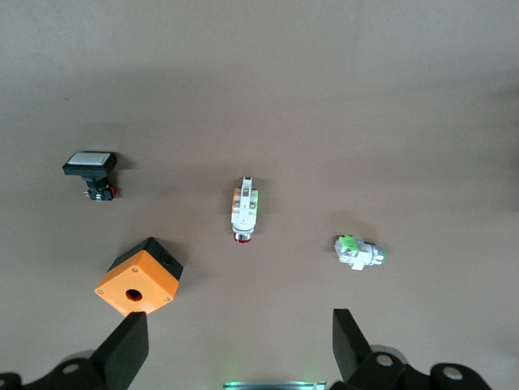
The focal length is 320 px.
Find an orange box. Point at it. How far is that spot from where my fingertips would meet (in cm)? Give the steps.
Where the fingertips would meet: pixel (242, 317), depth ≈ 16.4 cm
Orange box: pixel (141, 279), depth ≈ 39.6 cm
Ahead = object depth − fingertip depth = 39.6 − 16.4 = 23.2 cm
Right of the fingertips ≈ -14.2 cm
Down from the fingertips ≈ 4.0 cm
Straight-line distance = √(ahead² + right² + down²) = √(23.2² + (-14.2)² + 4.0²) = 27.5 cm
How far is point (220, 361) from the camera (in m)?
0.57
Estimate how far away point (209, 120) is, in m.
0.36
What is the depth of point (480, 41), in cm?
32.5
